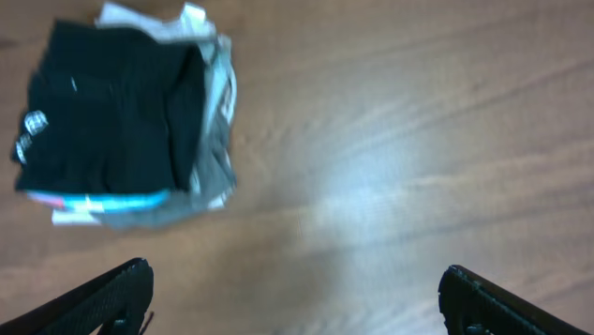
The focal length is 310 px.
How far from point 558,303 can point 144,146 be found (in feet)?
1.851

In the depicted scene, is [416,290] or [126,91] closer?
[126,91]

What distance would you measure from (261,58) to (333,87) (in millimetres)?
125

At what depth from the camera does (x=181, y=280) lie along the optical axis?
44.3cm

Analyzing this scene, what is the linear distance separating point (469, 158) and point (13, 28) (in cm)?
78.9

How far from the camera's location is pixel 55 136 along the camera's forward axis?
35.0 cm

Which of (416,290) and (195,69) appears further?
(416,290)

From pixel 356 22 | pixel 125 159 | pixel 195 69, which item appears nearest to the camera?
pixel 125 159

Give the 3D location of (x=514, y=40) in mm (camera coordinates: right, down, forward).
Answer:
(339, -197, 467)

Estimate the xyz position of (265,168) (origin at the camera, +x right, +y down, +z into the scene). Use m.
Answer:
(-0.047, 0.001, 0.462)

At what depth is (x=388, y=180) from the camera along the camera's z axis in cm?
44.6

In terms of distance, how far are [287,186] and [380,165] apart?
5.59 inches

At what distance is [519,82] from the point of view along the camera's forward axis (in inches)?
17.94

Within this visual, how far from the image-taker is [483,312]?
7.4 cm

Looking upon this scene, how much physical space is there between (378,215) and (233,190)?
0.707 ft

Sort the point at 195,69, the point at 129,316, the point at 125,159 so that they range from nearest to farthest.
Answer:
the point at 129,316, the point at 125,159, the point at 195,69

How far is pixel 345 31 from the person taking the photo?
48.9 cm

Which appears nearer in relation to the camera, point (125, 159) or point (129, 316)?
point (129, 316)

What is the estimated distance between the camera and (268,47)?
49.5 cm

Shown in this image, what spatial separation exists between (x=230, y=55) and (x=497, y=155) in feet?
1.436

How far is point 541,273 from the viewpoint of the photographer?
16.15 inches

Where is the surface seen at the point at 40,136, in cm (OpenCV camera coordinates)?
(-29.6, -3.6, 34.9)

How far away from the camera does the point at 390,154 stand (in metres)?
0.452
